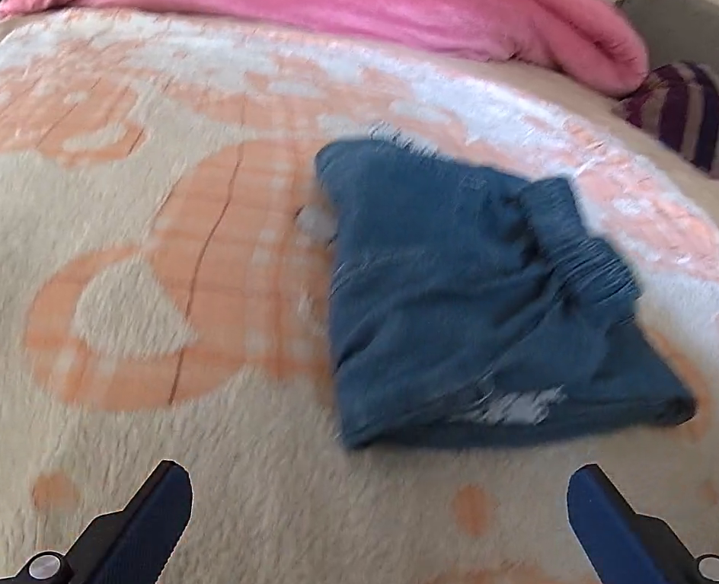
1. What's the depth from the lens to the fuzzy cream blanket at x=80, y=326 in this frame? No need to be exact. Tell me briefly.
Roughly 17 centimeters.
